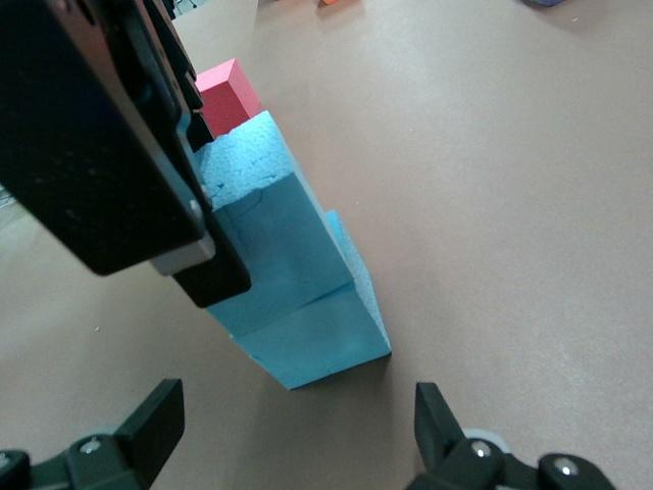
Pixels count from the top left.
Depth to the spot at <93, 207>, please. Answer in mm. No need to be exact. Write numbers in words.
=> Ninety-six millimetres
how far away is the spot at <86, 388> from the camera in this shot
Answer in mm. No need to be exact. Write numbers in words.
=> Two hundred seventy-nine millimetres
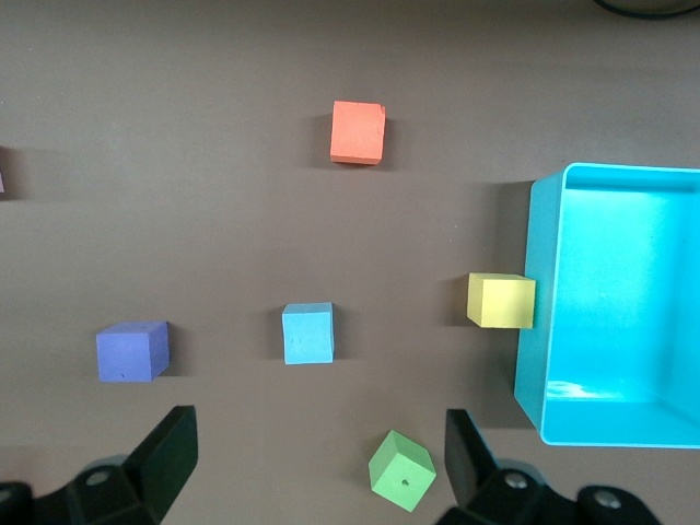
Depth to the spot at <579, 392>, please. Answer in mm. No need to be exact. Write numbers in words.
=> Five hundred seventy-nine millimetres
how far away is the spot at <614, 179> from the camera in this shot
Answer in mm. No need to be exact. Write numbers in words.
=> Five hundred nine millimetres
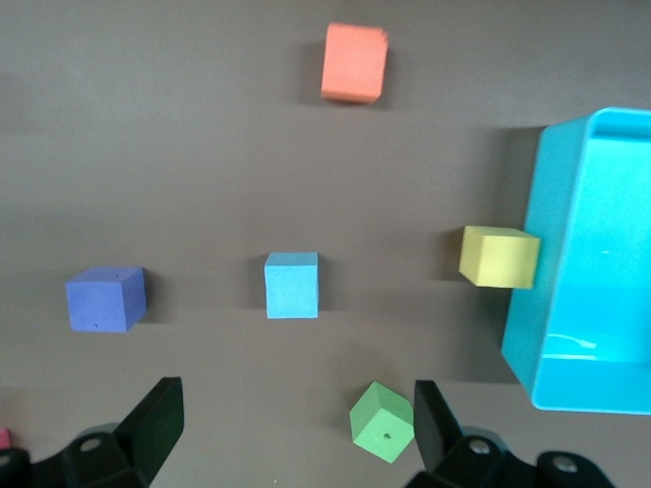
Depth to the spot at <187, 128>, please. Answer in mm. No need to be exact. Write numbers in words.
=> Four hundred fifty millimetres
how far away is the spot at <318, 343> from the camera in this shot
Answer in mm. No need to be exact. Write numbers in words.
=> Five hundred eighteen millimetres
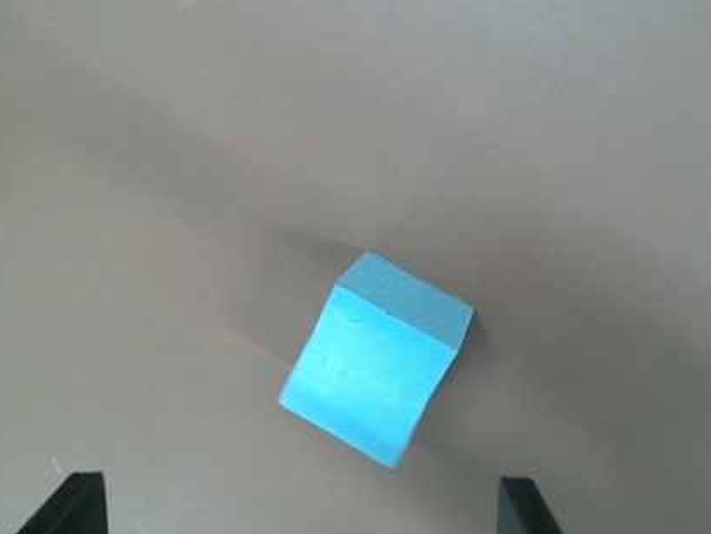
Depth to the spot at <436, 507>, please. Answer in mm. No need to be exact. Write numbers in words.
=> Three hundred fifty-four millimetres
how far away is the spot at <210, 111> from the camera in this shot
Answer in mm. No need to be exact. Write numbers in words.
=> Three hundred thirty-four millimetres
